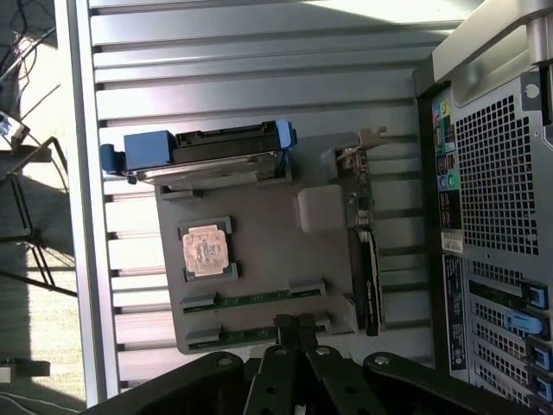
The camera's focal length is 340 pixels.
Determine whether the upright expansion card located at (364,251) or the square silver processor located at (205,251) is closer to the camera.
Answer:
upright expansion card
Determine whether the hard drive located at (203,156) or the spot at (327,19) is closer to the camera.
Answer:
hard drive located at (203,156)
Determine whether the spot at (518,66) or the spot at (55,175) is closer to the camera.
Answer:
spot at (518,66)
